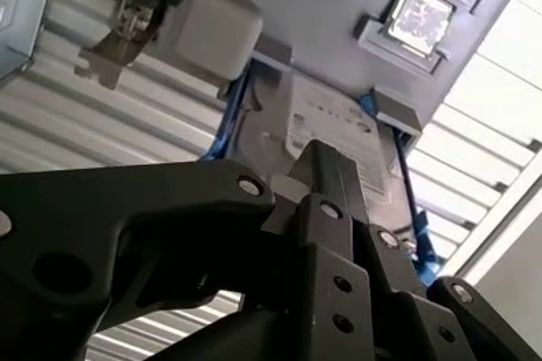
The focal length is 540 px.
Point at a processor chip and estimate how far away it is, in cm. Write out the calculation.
Location: (419, 21)
Edge pixels: (394, 8), (445, 35)
Size in the image = sqrt((445 - 394)^2 + (35 - 8)^2) = 58 px
Physical size ≈ 3.6 cm
Depth = focal length * physical size / size in the image = 540 * 3.6 / 58 = 33.5 cm
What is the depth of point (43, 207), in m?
0.077
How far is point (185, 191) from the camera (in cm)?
9.8
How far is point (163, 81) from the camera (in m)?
0.368
